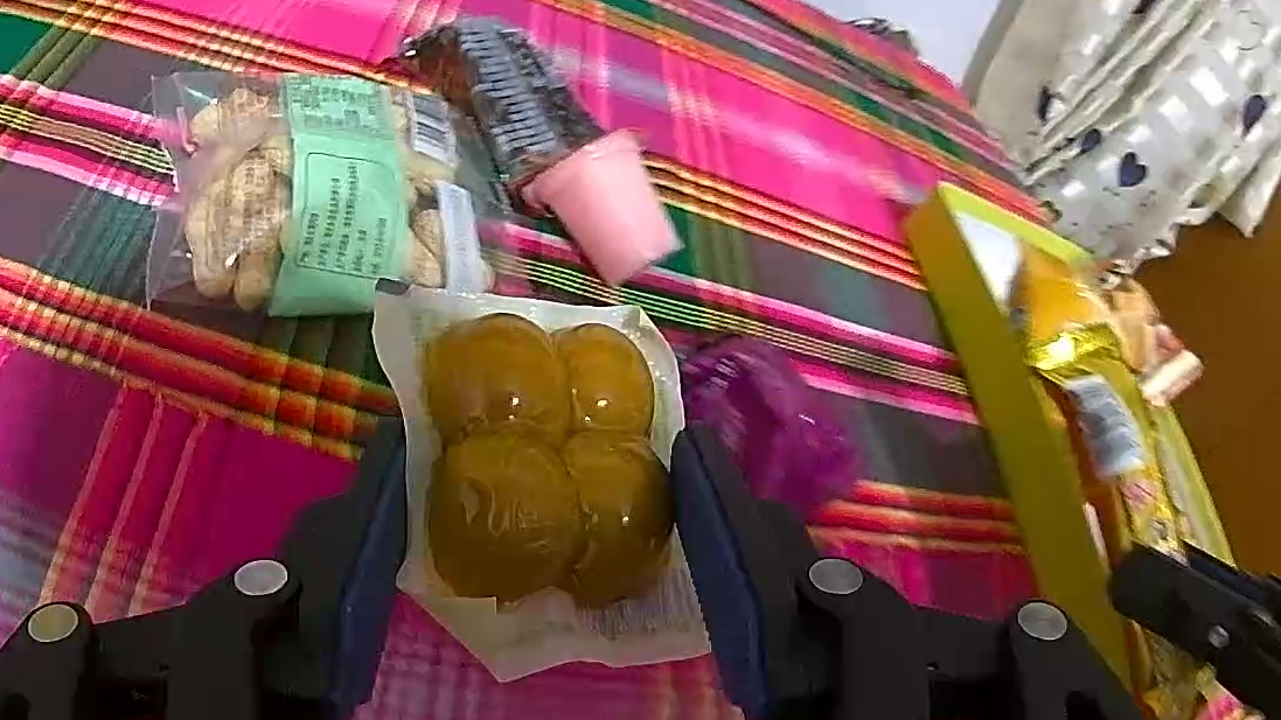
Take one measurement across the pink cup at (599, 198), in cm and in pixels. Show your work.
Real size: about 4.5 cm
Edges: (571, 153), (644, 271)
Size in pixels = sqrt((644 - 571)^2 + (271 - 153)^2) = 139 px
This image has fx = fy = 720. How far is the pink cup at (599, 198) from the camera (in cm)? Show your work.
Distance = focal length * real size / size in pixels = 720 * 4.5 / 139 = 23.3 cm
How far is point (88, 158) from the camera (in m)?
0.197
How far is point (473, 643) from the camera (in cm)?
10.7
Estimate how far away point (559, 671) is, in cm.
14.6
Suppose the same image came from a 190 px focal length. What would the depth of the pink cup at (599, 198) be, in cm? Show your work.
Distance = focal length * real size / size in pixels = 190 * 4.5 / 139 = 6.2 cm
